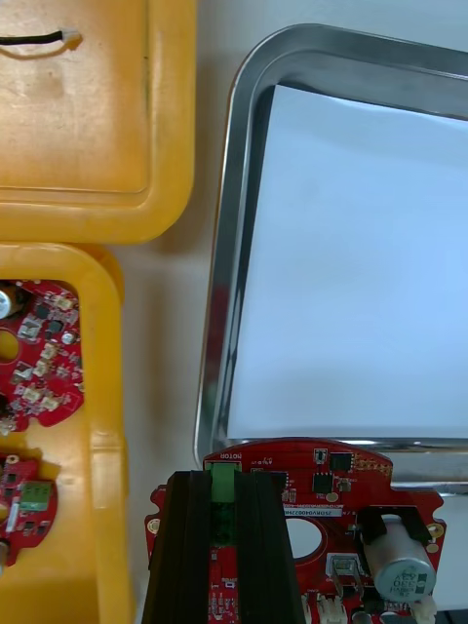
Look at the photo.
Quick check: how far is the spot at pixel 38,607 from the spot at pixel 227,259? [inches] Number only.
11.2

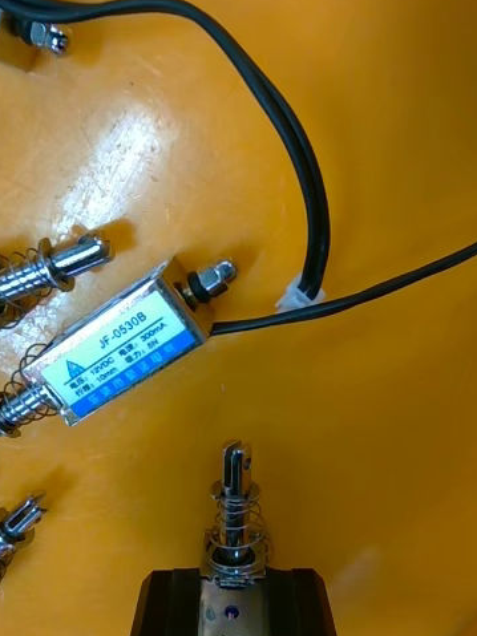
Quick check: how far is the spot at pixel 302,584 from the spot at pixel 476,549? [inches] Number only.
1.6

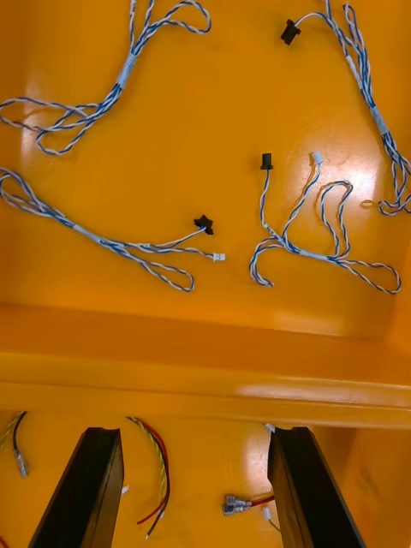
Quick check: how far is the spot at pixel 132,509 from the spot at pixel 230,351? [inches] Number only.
6.4

